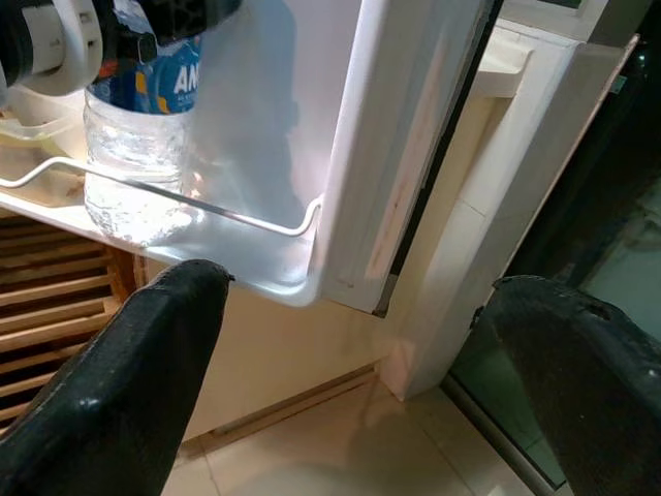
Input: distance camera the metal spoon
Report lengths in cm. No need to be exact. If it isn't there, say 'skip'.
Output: skip
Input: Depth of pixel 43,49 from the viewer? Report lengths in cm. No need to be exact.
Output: about 18 cm
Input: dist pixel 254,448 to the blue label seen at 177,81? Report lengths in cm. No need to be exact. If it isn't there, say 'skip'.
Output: about 80 cm
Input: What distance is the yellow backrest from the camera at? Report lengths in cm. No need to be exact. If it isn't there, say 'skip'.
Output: skip
